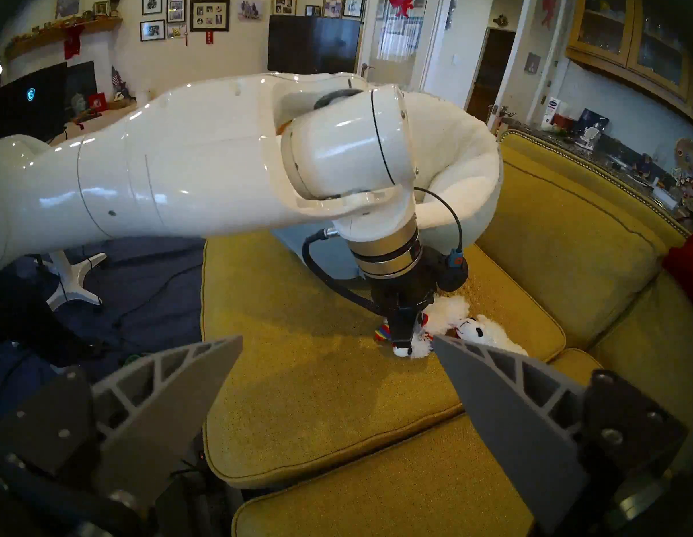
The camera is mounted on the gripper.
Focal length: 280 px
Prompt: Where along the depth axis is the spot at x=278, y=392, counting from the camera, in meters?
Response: about 0.384m

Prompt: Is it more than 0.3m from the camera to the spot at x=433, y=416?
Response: yes

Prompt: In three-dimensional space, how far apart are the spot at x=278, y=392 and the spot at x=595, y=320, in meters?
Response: about 0.665m

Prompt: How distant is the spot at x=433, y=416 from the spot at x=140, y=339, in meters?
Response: about 1.202m

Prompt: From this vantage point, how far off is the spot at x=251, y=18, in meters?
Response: about 3.540m

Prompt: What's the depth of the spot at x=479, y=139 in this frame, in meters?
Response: about 0.493m

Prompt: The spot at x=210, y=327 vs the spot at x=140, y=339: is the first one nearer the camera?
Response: yes

